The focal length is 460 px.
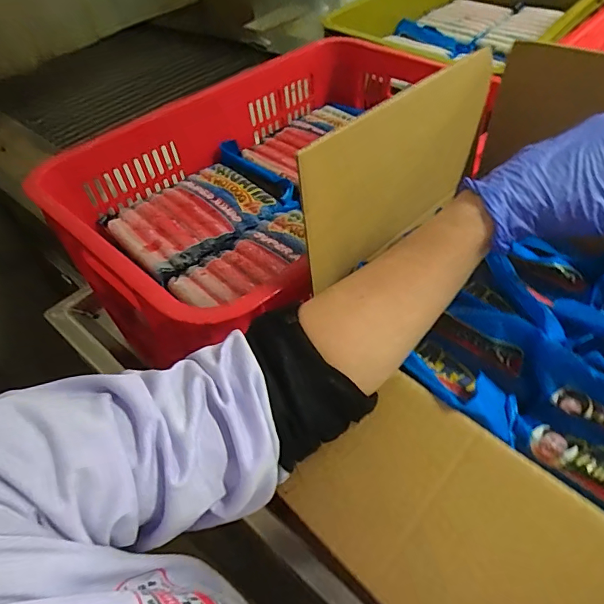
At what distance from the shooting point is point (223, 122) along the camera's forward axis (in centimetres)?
67.1

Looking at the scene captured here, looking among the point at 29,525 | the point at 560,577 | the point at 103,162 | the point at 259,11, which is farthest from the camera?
the point at 259,11

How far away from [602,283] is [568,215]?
15.4 centimetres

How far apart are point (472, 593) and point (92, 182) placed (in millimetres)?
590

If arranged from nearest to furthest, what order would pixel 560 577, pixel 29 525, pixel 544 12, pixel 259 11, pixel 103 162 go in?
pixel 29 525 → pixel 560 577 → pixel 103 162 → pixel 544 12 → pixel 259 11

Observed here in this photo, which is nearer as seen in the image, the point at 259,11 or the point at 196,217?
the point at 196,217

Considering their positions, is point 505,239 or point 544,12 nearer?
point 505,239

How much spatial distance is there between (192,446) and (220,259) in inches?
12.18

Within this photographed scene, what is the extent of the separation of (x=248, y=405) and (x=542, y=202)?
0.207 meters

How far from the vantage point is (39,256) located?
117.9cm

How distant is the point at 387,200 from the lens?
40.3 cm

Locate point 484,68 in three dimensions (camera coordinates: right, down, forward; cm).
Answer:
(15.6, -20.0, 39.3)

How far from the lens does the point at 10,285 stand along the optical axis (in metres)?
1.182

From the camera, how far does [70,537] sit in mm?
216

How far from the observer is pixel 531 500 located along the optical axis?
0.263m

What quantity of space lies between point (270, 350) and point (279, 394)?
0.029 m

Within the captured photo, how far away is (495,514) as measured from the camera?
26.9 centimetres

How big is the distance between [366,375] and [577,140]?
18.6cm

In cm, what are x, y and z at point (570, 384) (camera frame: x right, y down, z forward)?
(18.5, 5.7, 31.6)

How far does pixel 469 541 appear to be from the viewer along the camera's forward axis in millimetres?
272

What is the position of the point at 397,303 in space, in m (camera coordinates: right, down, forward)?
(0.058, 0.001, 0.279)

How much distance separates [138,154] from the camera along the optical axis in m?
0.604

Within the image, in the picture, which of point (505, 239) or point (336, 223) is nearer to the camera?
point (505, 239)
